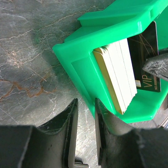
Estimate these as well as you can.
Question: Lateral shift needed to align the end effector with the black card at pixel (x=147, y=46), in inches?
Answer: Right: 2.4 in.

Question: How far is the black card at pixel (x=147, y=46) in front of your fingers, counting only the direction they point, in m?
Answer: 0.034 m.

